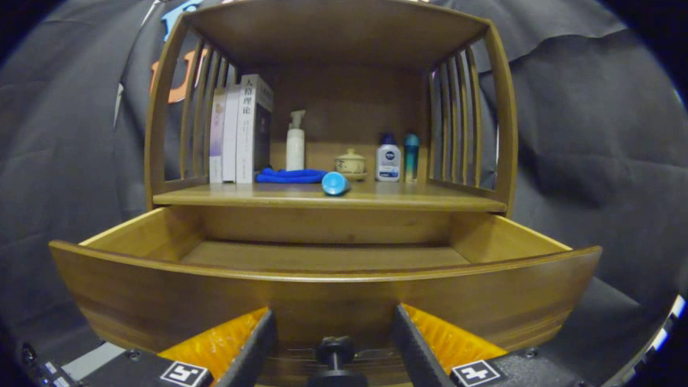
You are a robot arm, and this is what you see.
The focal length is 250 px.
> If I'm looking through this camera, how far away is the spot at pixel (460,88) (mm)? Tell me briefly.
About 453 millimetres from the camera.
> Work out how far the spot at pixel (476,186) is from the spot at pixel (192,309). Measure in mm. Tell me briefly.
Roughly 473 millimetres in a straight line.
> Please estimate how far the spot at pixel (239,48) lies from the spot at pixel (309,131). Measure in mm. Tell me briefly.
Straight line: 313 millimetres.
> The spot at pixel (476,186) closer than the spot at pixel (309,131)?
yep
